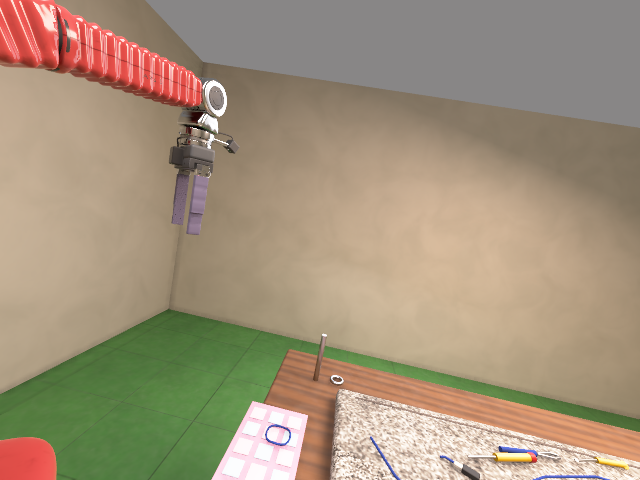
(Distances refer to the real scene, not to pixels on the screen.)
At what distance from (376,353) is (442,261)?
1.120m

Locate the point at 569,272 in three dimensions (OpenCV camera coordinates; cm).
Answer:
(228.3, 29.7, 256.1)

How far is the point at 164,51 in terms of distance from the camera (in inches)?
88.13

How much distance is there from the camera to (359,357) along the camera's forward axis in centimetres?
275.1

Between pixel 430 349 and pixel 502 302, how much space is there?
0.809 metres

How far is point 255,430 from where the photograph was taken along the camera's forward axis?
0.767 meters

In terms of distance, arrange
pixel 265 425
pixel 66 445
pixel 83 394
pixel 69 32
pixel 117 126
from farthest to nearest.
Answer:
pixel 117 126
pixel 83 394
pixel 66 445
pixel 265 425
pixel 69 32

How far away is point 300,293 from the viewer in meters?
2.841

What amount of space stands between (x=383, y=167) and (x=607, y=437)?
7.224ft

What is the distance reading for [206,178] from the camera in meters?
0.557

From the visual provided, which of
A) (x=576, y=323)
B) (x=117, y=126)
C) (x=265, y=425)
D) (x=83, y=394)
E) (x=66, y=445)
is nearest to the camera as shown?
(x=265, y=425)

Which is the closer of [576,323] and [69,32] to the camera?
[69,32]

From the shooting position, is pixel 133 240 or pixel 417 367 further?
pixel 417 367

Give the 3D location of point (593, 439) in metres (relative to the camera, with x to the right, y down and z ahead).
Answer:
(1.004, 0.732, 1.027)

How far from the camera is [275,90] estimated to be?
2.703 meters

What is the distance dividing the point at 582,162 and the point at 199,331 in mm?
3804

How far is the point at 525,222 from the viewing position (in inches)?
101.01

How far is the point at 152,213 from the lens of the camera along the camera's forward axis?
8.111 feet

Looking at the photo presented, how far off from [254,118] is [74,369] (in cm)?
244.2

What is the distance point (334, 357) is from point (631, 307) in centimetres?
272.9

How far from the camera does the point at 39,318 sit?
1.688m

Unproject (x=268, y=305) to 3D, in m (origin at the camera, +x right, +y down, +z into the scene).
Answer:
(-0.531, 0.675, 2.886)

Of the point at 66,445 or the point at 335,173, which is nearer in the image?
the point at 66,445
